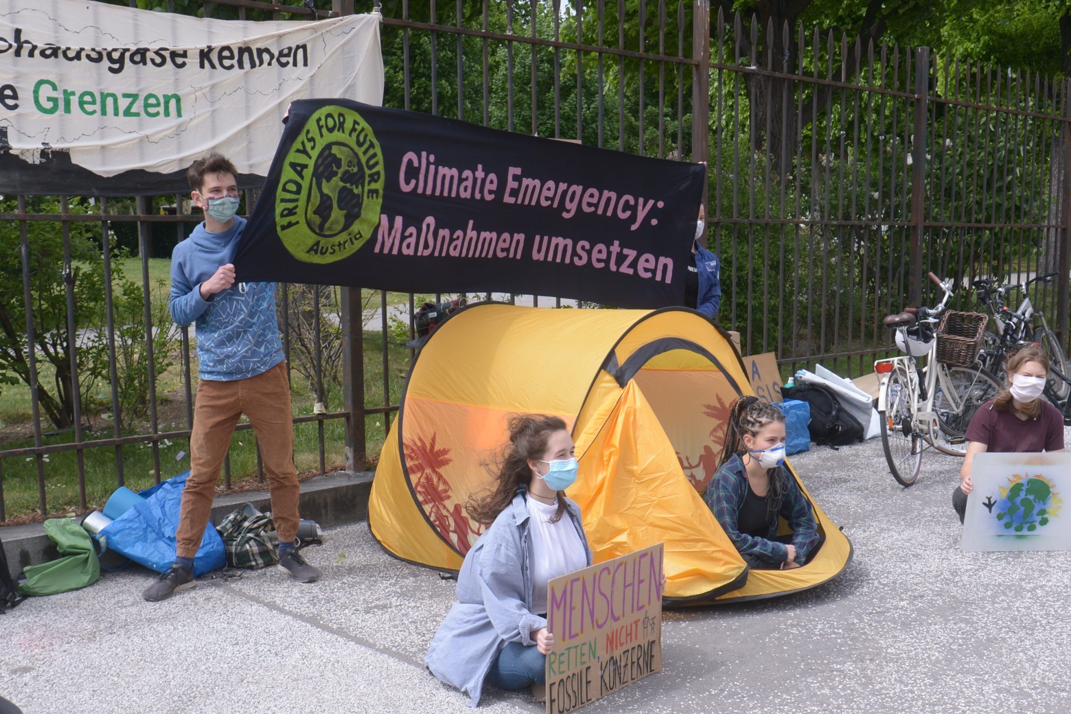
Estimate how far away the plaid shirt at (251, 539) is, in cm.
589.8
